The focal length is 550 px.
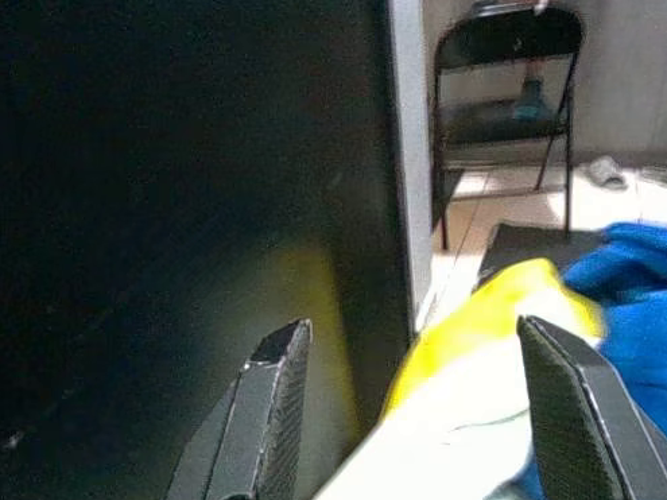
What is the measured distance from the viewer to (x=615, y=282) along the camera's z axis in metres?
0.234

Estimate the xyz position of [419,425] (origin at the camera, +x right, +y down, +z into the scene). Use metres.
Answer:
(0.036, 0.074, 0.228)

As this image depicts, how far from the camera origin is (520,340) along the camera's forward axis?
0.112 meters

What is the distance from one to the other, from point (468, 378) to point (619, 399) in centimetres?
16.9

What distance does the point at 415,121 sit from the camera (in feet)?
3.934

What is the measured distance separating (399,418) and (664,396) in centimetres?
10.2

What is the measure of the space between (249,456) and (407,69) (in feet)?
3.755

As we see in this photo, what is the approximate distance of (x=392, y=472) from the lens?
0.212m

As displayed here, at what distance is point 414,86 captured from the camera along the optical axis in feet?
3.839

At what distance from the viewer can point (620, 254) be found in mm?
234

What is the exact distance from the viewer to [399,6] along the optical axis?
3.505 ft

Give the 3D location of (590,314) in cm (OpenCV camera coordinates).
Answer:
(11.0, 2.8, 23.1)

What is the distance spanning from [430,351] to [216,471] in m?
0.208

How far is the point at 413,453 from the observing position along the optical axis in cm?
21.8

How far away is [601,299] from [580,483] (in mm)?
181

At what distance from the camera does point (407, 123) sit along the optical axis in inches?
45.03

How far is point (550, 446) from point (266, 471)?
0.166ft

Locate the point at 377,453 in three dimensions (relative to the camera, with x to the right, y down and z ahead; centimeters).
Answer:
(1.8, 8.2, 21.9)
